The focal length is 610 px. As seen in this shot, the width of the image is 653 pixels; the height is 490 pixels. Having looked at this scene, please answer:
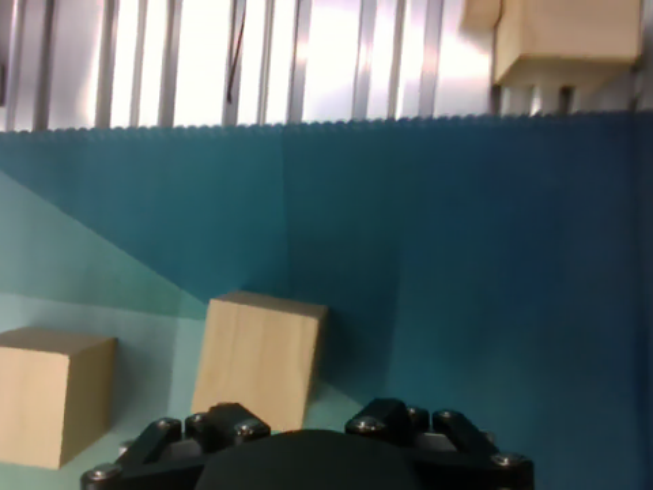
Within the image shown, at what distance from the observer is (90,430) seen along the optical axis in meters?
0.357

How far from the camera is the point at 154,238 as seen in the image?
38.0cm

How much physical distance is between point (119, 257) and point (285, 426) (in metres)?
0.152

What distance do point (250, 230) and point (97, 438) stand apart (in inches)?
6.09

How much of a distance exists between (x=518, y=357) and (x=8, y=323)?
314 mm

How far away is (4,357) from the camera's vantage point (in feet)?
1.066

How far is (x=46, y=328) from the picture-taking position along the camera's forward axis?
1.258ft

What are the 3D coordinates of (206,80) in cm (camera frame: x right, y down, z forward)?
(-7.4, -10.1, 37.8)

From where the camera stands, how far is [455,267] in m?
0.369

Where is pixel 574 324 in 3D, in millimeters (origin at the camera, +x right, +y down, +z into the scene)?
(146, 47, 365)

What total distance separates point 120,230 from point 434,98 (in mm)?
209

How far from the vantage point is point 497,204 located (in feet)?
1.206

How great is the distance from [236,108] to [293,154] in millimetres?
46

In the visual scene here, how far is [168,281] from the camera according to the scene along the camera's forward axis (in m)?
0.379

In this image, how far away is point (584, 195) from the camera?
36.5cm

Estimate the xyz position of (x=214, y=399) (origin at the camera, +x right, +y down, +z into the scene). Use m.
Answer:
(-0.058, 0.080, 0.318)

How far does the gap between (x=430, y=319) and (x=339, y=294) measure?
0.057 metres

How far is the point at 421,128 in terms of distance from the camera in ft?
1.214
